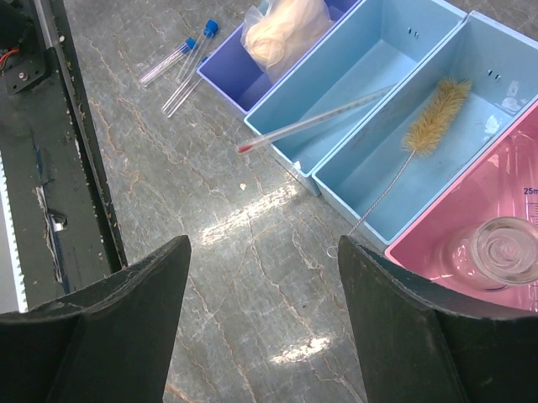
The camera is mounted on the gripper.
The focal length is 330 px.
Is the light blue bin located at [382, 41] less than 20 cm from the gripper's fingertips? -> no
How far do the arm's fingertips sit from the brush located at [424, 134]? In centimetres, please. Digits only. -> 17.6
